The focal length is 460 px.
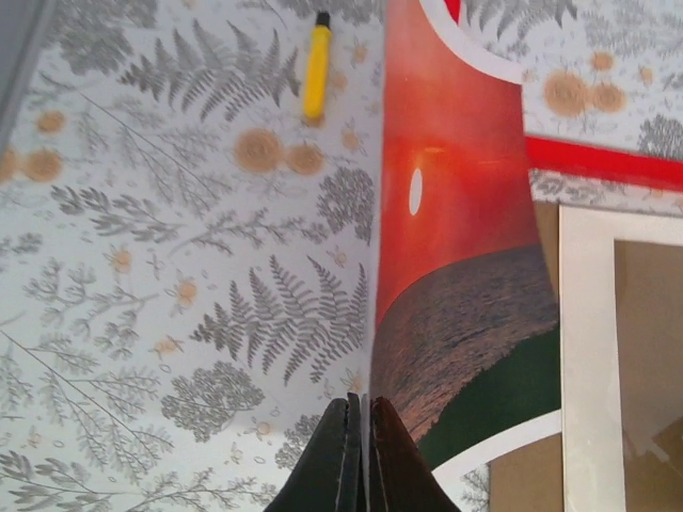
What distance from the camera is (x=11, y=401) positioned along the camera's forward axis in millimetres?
341

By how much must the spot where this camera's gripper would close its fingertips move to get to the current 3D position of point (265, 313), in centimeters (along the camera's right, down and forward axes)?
(-6.4, 1.1, 27.1)

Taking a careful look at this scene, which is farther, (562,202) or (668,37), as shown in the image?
(668,37)

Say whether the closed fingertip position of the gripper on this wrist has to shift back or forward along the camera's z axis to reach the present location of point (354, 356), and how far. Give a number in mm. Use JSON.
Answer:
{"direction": "forward", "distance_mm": 268}

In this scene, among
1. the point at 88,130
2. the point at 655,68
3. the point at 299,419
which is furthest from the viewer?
the point at 655,68

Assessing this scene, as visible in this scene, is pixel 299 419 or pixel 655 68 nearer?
pixel 299 419

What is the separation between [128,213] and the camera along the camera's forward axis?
14.79 inches

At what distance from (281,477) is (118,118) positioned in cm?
31.8

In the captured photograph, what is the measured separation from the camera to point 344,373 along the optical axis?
1.183 feet

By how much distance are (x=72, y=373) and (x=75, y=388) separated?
0.037ft

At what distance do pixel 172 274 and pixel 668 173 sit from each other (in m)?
0.431

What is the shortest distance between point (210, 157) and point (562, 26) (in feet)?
1.176

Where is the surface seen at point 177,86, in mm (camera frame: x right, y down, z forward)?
(-142, -147, 402)

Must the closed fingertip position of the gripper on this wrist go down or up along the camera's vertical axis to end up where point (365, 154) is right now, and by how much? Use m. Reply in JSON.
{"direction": "up", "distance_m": 0.122}

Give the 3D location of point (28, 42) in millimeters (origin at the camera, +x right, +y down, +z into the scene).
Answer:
(-273, -187, 404)

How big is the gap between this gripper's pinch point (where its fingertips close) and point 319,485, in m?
0.037

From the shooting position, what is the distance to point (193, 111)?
1.306 feet

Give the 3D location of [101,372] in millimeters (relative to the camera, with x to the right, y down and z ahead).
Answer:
(-180, 88, 349)

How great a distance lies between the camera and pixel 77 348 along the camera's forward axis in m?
0.352

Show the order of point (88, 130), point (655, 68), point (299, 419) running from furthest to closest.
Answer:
point (655, 68) > point (88, 130) > point (299, 419)

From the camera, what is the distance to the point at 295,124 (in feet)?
1.317

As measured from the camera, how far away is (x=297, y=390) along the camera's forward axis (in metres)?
0.356

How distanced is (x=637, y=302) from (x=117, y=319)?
42.4 centimetres

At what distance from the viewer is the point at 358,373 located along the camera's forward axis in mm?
361

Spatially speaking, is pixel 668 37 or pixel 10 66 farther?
pixel 668 37

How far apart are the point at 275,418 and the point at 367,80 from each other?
0.298 meters

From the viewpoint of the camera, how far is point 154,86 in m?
0.401
